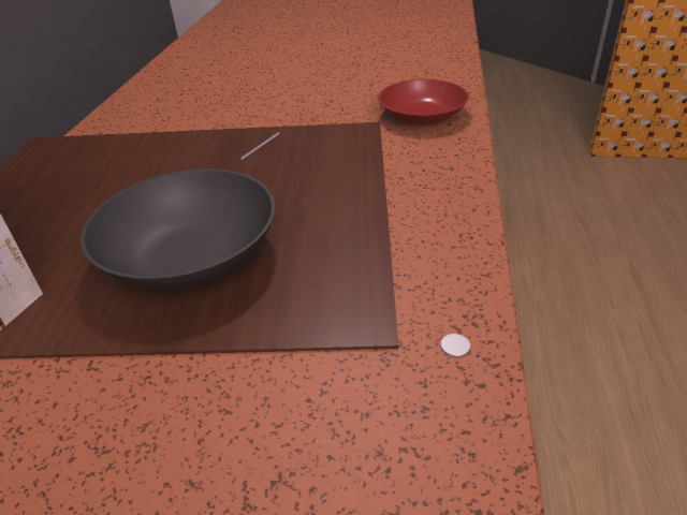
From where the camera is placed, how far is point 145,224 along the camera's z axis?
50.2 centimetres

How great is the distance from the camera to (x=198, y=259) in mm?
473

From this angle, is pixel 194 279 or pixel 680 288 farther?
pixel 680 288

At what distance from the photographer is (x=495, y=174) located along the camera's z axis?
56.7 centimetres

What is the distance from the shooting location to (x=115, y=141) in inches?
26.43

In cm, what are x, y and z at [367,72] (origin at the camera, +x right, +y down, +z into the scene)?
(3.5, -27.1, 81.1)

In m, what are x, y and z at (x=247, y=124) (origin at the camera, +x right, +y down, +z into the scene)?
(-0.120, -0.166, 0.693)

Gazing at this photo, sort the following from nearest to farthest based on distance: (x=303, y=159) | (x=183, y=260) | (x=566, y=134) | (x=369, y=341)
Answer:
(x=369, y=341) < (x=183, y=260) < (x=303, y=159) < (x=566, y=134)

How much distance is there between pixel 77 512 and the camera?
12.18 inches

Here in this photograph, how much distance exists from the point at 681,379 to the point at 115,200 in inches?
59.38

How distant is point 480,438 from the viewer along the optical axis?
332 mm

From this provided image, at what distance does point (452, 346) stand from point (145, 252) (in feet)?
0.901

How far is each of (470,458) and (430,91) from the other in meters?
0.507

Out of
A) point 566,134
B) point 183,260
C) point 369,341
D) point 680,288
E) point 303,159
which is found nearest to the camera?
point 369,341

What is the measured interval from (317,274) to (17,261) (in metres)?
0.230

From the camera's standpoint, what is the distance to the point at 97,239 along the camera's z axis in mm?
458

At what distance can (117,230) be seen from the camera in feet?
1.583

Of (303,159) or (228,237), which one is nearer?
(228,237)

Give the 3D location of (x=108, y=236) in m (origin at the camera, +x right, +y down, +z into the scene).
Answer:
(-0.200, -0.018, 0.472)

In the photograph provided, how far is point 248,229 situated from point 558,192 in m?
1.953

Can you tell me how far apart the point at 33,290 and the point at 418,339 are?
1.006 feet

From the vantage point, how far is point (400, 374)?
372 mm
